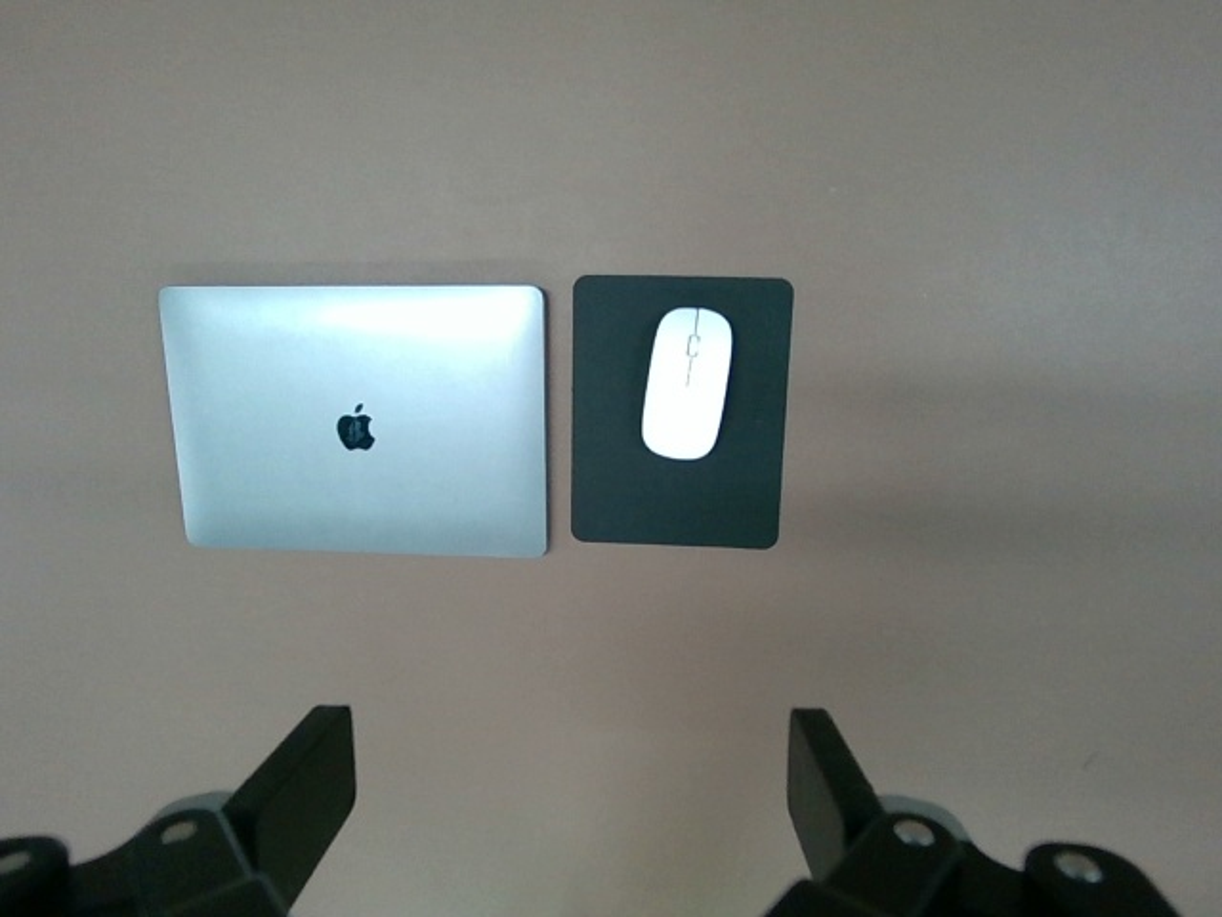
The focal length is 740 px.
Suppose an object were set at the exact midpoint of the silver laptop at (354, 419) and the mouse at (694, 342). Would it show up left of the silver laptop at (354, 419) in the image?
No

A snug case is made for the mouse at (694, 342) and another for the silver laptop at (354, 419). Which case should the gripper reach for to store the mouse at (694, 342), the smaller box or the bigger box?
The smaller box

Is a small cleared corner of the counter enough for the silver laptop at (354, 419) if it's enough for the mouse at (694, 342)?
No

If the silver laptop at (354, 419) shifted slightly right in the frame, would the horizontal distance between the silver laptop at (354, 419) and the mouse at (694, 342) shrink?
Yes

